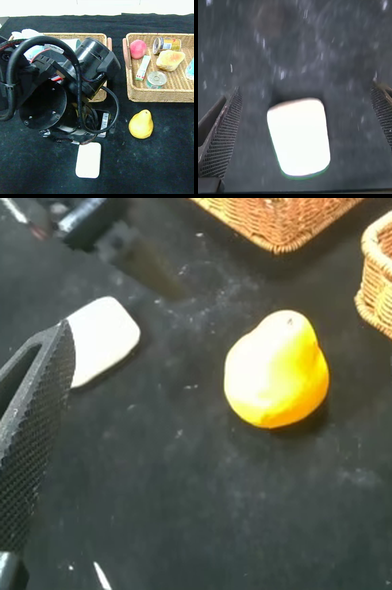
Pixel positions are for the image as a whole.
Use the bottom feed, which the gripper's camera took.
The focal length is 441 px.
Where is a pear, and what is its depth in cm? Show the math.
Position in the image: (276, 368)
Edge pixels: (225, 397), (321, 350)
Size in the image = √((321 − 225)² + (397 − 350)²) = 107 px
Real size ≈ 7.2 cm
Distance from the camera = focal length × real size ÷ size in the image = 441 × 7.2 ÷ 107 = 29.7 cm
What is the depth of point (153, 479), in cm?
31.7
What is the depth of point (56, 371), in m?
0.111
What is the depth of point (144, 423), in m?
0.345
